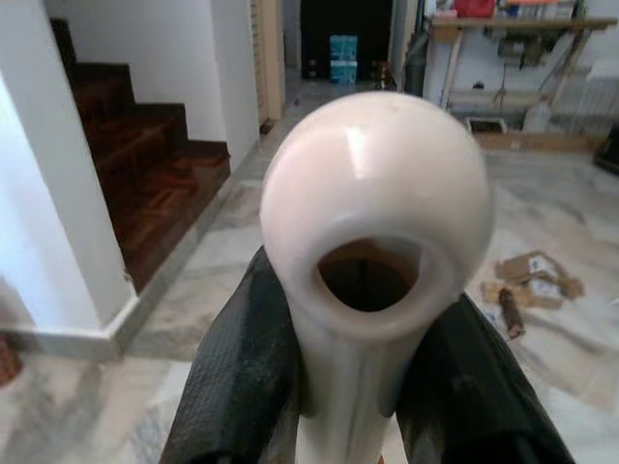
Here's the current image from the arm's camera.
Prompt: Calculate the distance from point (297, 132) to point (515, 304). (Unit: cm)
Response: about 127.2 cm

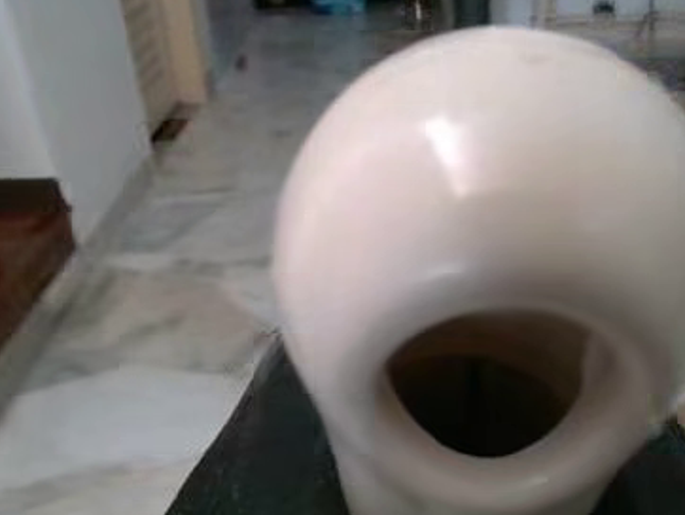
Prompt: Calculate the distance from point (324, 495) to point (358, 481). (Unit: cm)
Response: about 0.6 cm

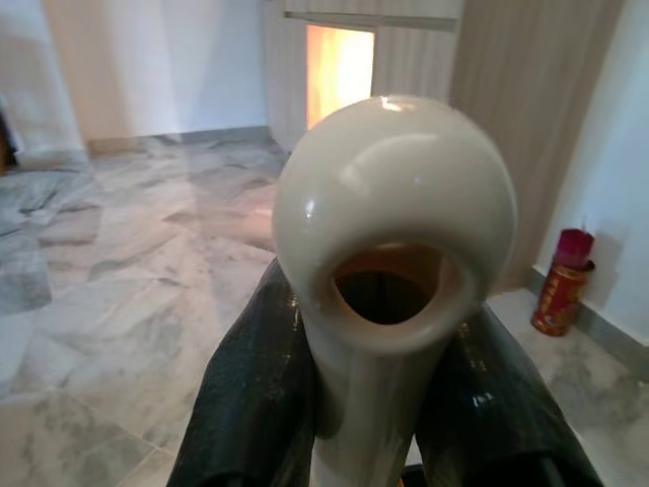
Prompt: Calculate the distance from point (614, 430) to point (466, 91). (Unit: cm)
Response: about 80.8 cm

